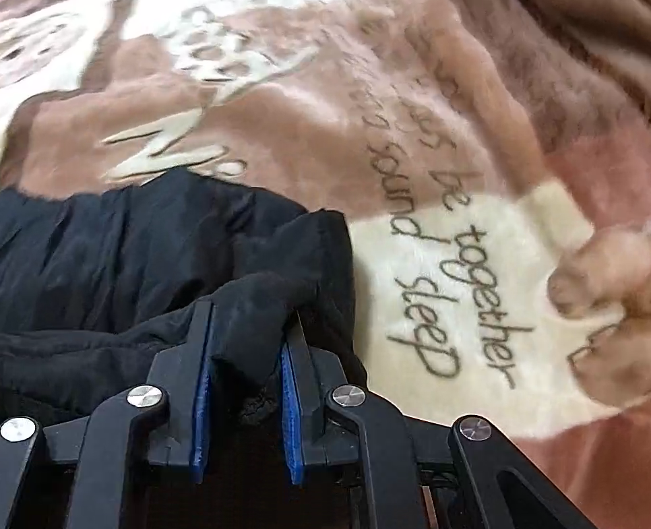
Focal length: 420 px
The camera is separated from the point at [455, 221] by 38cm.
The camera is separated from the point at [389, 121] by 43cm.
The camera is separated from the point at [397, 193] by 40cm.
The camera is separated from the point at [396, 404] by 31cm.
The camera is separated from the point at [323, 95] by 46cm.
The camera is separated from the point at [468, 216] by 39cm.
